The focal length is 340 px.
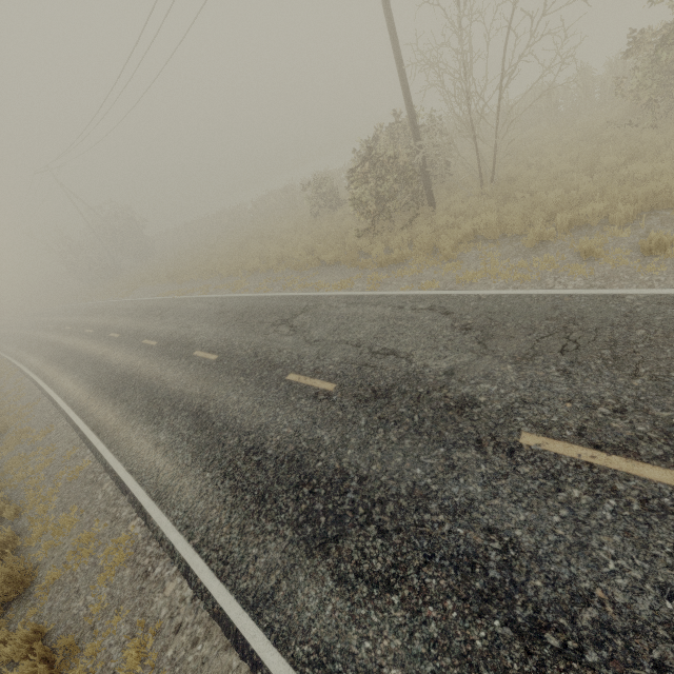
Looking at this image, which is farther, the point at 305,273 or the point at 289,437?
the point at 305,273

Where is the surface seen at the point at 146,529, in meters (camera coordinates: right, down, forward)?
(-3.52, 3.56, 6.24)

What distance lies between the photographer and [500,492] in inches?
160

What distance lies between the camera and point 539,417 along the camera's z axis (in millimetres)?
4605

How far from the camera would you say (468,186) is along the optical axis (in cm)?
1390

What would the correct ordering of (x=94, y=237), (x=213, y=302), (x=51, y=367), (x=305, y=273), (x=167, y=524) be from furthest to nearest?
(x=94, y=237)
(x=51, y=367)
(x=213, y=302)
(x=305, y=273)
(x=167, y=524)

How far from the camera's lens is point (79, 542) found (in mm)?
6734

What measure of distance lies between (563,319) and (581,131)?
501 inches

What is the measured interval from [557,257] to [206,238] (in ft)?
100

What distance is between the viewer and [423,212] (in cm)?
1373

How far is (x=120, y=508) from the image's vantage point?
7.02 meters

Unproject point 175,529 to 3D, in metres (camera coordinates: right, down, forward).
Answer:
(-2.78, 3.31, 5.80)

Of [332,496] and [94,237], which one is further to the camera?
[94,237]

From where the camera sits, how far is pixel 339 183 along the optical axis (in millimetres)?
24797

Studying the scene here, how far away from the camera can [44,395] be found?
591 inches

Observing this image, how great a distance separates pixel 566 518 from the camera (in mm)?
3598

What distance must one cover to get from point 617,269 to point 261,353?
8.32 metres

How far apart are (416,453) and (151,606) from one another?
457 cm

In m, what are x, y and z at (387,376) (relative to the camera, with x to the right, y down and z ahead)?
(0.97, 0.76, 6.52)

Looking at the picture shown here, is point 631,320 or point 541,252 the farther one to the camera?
point 541,252

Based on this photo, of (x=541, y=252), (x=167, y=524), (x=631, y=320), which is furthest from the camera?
(x=541, y=252)

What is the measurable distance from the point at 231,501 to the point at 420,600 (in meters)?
3.42

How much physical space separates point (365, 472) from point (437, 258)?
722 centimetres
